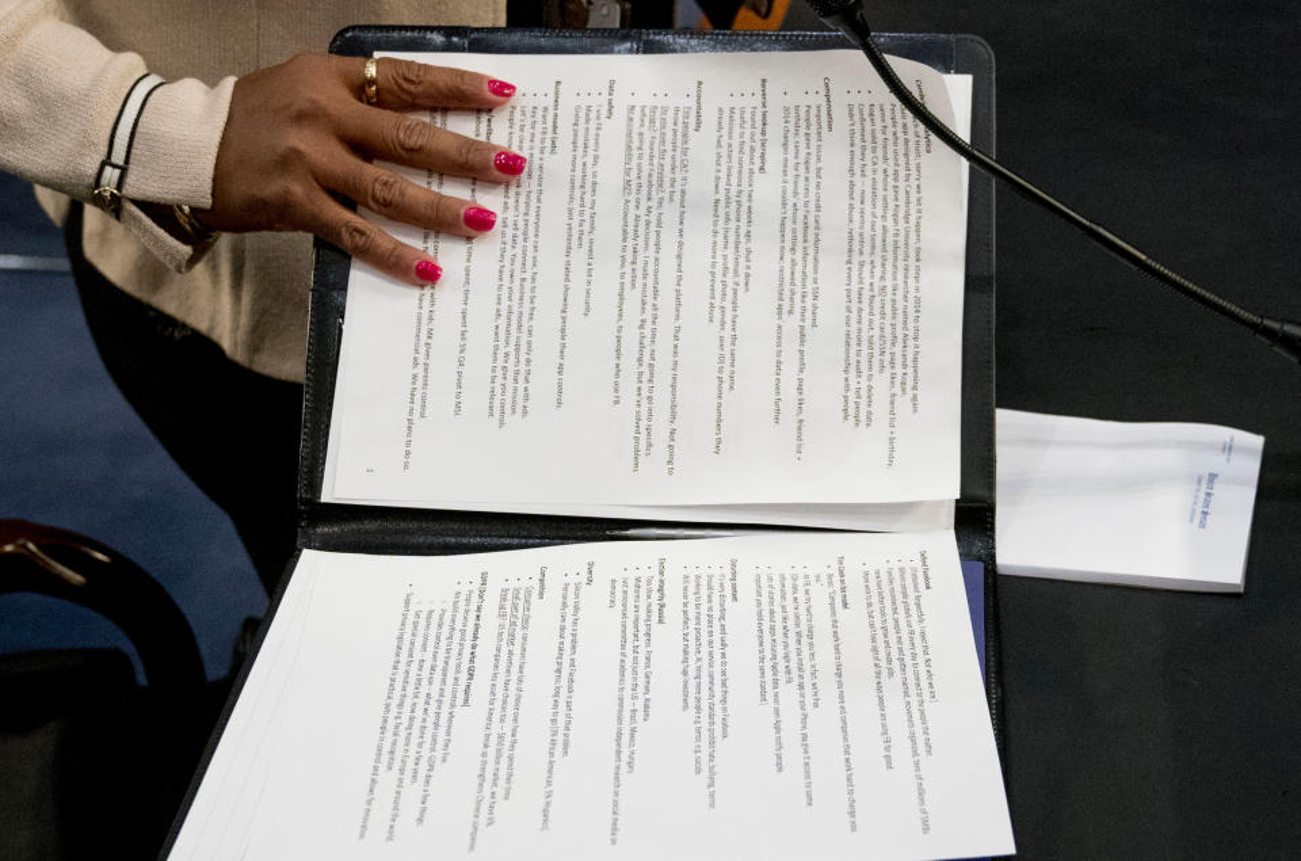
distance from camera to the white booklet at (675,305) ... 0.699 m.
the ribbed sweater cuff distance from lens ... 0.737 m.
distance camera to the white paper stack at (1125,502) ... 0.740 m.
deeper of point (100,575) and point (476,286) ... Point (100,575).
